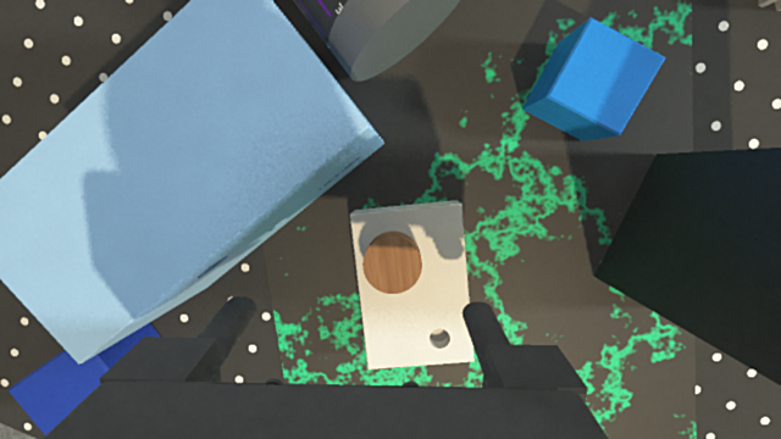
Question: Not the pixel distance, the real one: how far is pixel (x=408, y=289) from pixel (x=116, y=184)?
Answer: 11.8 cm

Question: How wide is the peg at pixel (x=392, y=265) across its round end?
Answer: 2.7 cm

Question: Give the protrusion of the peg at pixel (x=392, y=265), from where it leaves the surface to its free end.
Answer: 1.4 cm

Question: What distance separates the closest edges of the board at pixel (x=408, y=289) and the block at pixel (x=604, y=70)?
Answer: 5.6 cm

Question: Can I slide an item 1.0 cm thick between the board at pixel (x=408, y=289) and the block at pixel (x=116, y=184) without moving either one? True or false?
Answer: True

